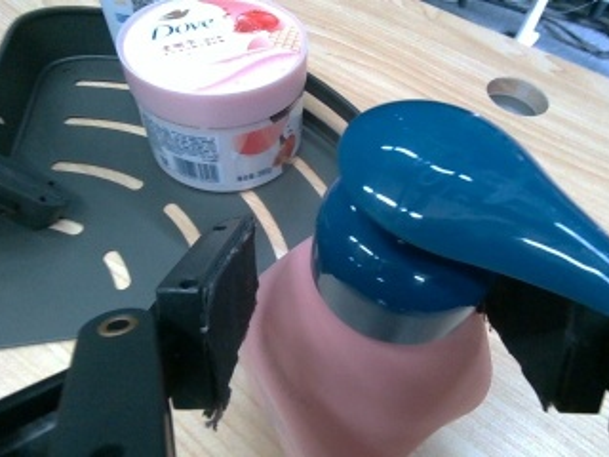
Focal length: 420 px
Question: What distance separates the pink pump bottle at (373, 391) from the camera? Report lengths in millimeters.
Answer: The pink pump bottle at (373, 391) sits about 111 mm away.

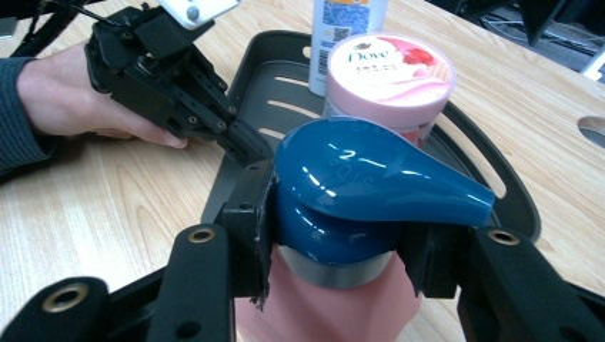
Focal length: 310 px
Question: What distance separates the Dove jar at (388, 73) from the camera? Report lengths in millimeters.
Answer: The Dove jar at (388, 73) sits about 228 mm away.

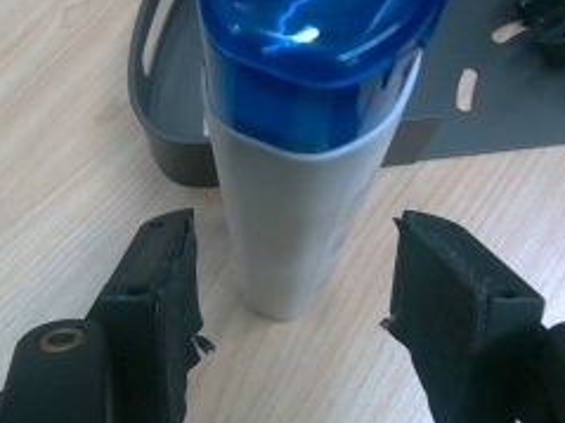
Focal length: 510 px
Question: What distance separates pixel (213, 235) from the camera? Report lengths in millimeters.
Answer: Pixel (213, 235) sits about 228 mm away.

